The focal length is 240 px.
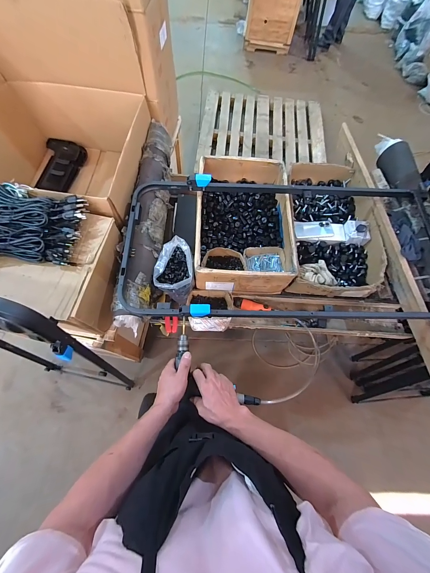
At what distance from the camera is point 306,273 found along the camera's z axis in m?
0.863

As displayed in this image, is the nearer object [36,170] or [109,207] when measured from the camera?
[109,207]

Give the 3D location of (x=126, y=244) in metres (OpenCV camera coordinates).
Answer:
(-0.280, -0.133, 0.761)

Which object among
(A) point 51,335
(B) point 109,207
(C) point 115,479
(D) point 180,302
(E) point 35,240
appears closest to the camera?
(C) point 115,479

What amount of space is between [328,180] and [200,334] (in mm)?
1094

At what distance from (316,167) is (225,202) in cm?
44.1

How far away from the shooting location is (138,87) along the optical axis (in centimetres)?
93.7

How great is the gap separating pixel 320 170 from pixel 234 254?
1.888 ft

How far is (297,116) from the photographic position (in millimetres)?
2292

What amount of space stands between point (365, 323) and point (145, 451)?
91.9 centimetres

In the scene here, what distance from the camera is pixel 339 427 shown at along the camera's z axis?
55.74 inches

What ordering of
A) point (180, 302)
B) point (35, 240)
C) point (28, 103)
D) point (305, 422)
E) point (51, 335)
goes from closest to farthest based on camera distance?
point (51, 335) → point (35, 240) → point (180, 302) → point (28, 103) → point (305, 422)

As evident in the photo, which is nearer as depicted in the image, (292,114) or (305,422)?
(305,422)

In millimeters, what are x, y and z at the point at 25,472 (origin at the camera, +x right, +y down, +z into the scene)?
(-1019, 1000, 1301)

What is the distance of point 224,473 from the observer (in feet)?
1.156

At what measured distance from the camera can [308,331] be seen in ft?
2.969

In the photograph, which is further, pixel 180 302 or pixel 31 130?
pixel 31 130

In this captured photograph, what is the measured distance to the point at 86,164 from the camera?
1.160 m

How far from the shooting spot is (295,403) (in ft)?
4.658

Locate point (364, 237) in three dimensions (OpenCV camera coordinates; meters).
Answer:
(0.589, -0.194, 0.950)

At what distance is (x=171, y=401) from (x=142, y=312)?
264mm

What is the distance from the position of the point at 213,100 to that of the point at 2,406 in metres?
2.871

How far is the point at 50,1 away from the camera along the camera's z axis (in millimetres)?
739
